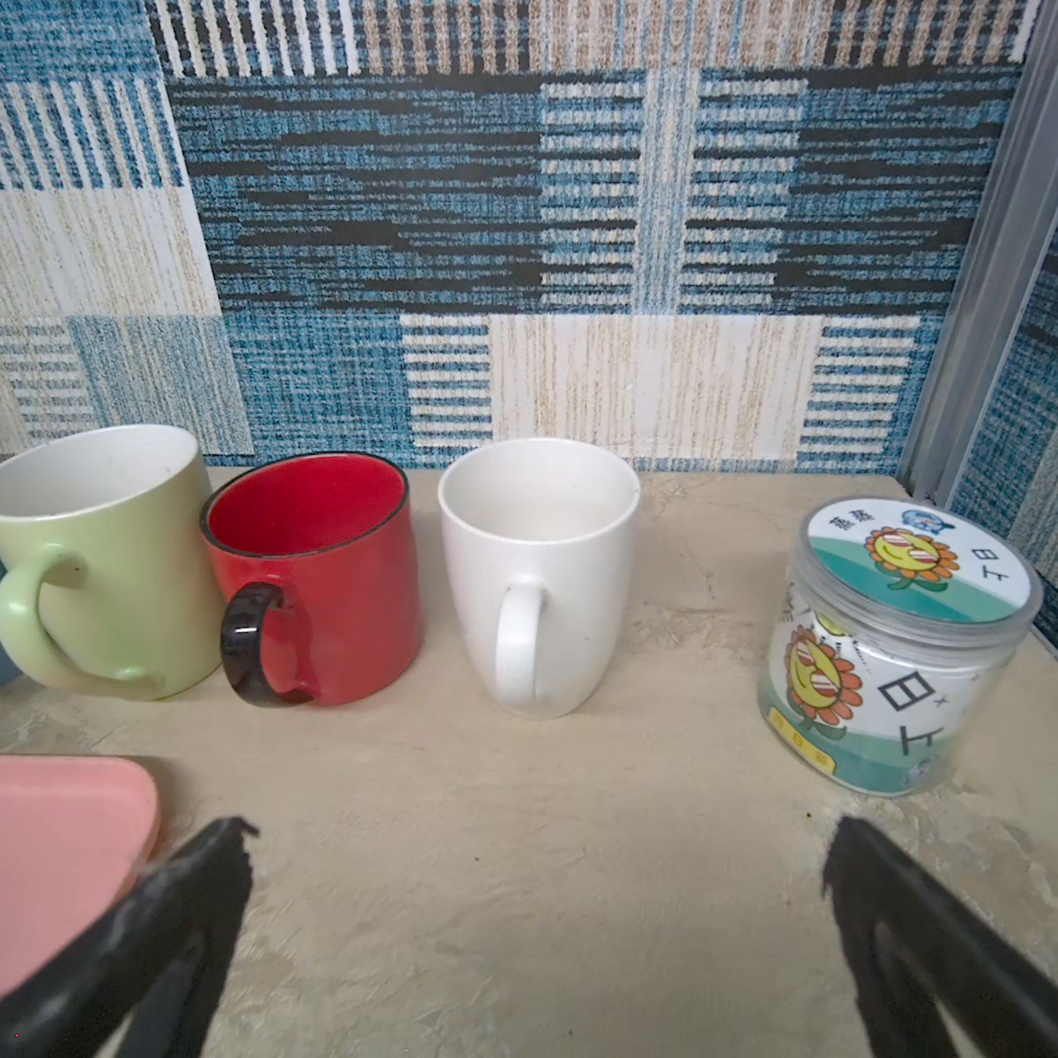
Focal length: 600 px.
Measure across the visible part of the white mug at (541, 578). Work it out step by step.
Real size ≈ 7.0 cm
Opposite edges: (450, 578), (629, 578)
Size in the image = 629 - 450 = 179 px
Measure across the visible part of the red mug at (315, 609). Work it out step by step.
Real size ≈ 11.3 cm
Opposite edges: (299, 456), (326, 704)
Size in the image = sqrt((326 - 299)^2 + (704 - 456)^2) = 249 px
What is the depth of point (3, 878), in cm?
21.3
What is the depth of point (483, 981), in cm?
18.9
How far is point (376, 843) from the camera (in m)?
0.226
